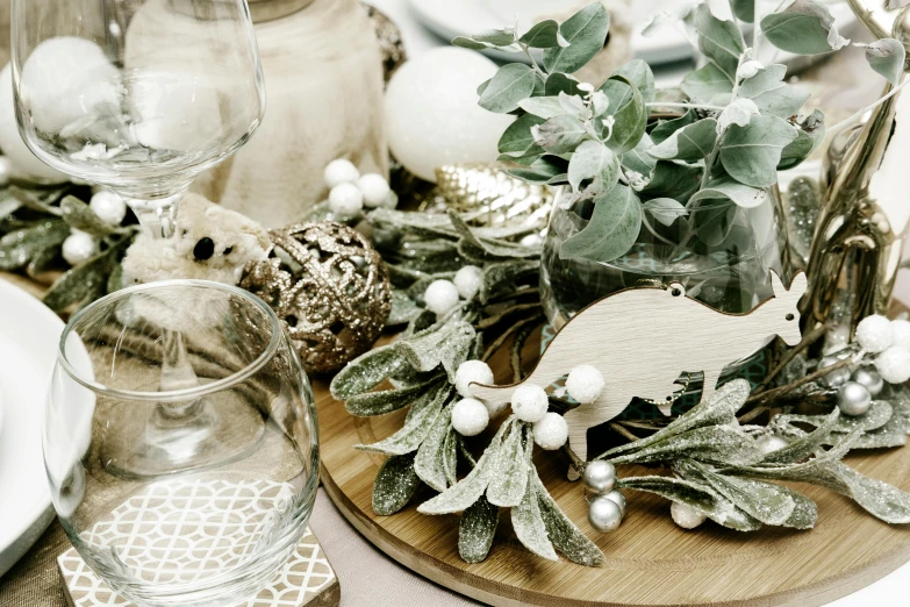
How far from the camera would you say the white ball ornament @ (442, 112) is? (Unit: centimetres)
71.7 cm.
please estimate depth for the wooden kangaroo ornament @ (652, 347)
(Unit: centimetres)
54.4 cm.
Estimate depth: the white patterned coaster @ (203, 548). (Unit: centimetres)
48.8 cm.
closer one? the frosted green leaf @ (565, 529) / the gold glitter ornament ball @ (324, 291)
The frosted green leaf.
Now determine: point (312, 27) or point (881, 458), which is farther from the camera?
Point (312, 27).
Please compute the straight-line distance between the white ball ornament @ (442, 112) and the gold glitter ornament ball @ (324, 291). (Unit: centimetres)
15.6 cm.
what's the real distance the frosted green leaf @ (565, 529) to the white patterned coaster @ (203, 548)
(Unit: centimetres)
13.1 cm.
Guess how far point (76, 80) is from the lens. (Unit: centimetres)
57.2 cm.
